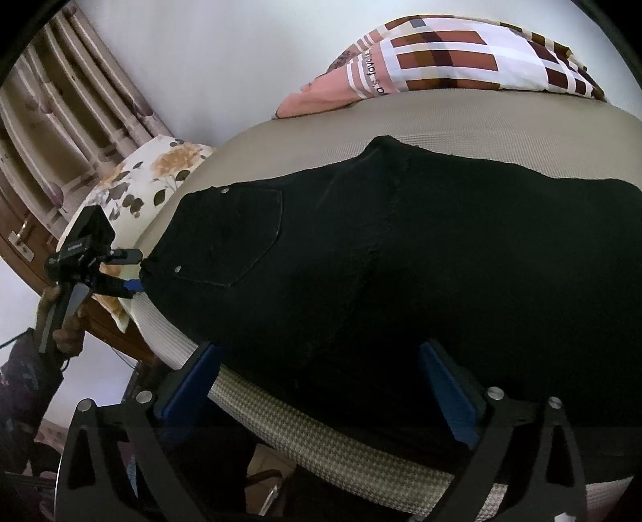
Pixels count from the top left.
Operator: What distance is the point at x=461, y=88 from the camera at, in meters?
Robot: 0.268 meters
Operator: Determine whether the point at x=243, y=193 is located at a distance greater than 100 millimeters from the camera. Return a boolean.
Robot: True
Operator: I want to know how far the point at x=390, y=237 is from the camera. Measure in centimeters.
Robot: 15.2 centimeters
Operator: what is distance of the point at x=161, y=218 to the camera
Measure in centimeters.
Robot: 49.5 centimeters
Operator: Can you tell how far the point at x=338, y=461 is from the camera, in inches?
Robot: 3.9 inches
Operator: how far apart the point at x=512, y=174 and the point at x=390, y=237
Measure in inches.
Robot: 4.2 inches
